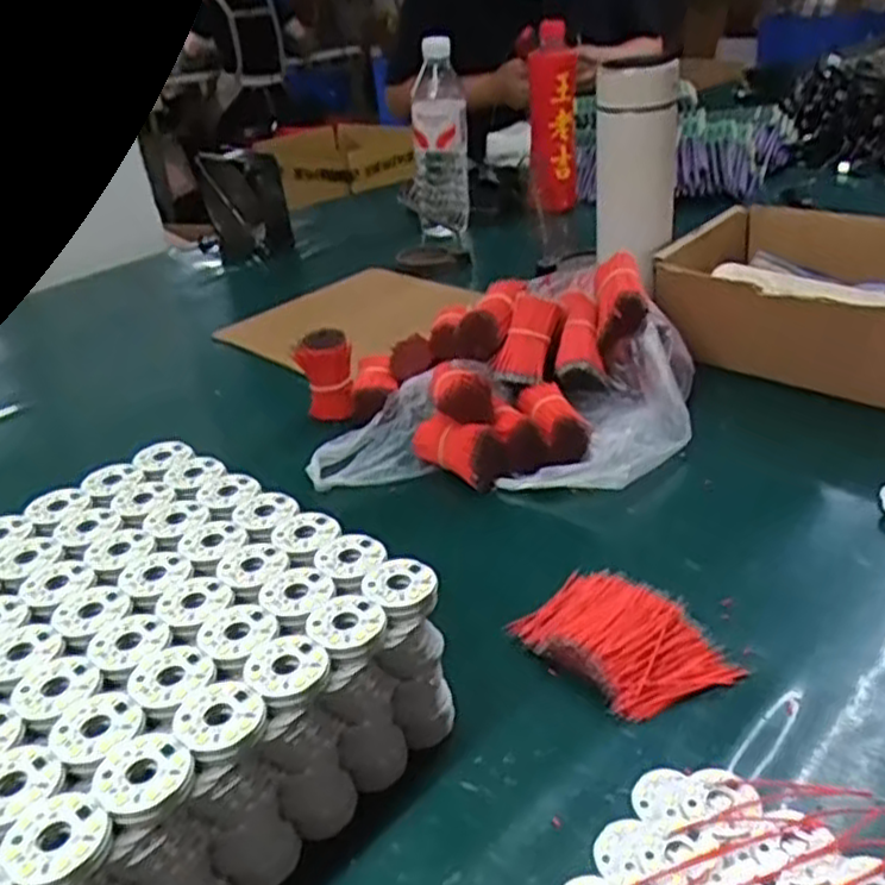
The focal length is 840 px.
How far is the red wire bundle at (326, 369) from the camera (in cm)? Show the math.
Edge pixels: (320, 328), (325, 422)
True span ≈ 7.4 cm
Apparent span = √((325 - 320)² + (422 - 328)²) = 94 px
Distance = focal length × true span / apparent span = 840 × 7.4 / 94 = 66.1 cm
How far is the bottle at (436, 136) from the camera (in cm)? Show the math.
Edge pixels: (434, 36), (442, 238)
True span ≈ 24.6 cm
Apparent span = √((442 - 434)² + (238 - 36)²) = 202 px
Distance = focal length × true span / apparent span = 840 × 24.6 / 202 = 102.3 cm
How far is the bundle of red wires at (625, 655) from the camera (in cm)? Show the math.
Edge pixels: (574, 572), (726, 686)
True span ≈ 9.8 cm
Apparent span = √((726 - 574)² + (686 - 572)²) = 190 px
Distance = focal length × true span / apparent span = 840 × 9.8 / 190 = 43.3 cm
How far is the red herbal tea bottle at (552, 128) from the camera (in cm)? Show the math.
Edge pixels: (552, 19), (552, 214)
True span ≈ 25.4 cm
Apparent span = 214 - 19 = 195 px
Distance = focal length × true span / apparent span = 840 × 25.4 / 195 = 109.4 cm
